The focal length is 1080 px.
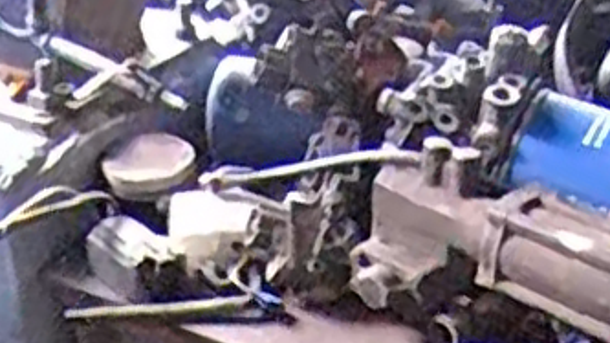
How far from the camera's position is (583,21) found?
1.31 metres

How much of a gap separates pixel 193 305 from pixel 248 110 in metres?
0.30

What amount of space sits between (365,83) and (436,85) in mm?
108

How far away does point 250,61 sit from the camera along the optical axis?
4.284ft

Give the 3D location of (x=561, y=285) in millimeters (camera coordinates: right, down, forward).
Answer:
(225, 100, 955)

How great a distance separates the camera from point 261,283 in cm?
110.9

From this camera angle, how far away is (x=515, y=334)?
101.3cm

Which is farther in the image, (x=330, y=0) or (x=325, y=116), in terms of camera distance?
(x=330, y=0)

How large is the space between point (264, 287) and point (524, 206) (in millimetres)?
274

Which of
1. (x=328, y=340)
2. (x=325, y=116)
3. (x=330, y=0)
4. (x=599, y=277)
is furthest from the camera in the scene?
(x=330, y=0)

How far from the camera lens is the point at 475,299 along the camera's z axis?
40.84 inches

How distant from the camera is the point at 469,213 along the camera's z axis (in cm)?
103.2

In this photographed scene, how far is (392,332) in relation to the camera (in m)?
1.05

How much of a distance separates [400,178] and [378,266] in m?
0.09

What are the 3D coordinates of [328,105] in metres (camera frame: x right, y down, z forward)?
(0.027, -0.074, 1.222)

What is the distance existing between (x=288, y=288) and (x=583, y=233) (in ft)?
1.02

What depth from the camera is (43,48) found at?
124.7cm

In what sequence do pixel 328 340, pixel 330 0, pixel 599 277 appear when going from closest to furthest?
pixel 599 277
pixel 328 340
pixel 330 0

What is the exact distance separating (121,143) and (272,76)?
0.633 ft

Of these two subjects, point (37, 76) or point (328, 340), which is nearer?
point (328, 340)

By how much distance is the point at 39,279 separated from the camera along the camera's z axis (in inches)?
46.41

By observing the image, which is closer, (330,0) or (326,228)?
(326,228)

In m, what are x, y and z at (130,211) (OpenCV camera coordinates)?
(-0.188, 0.044, 1.166)
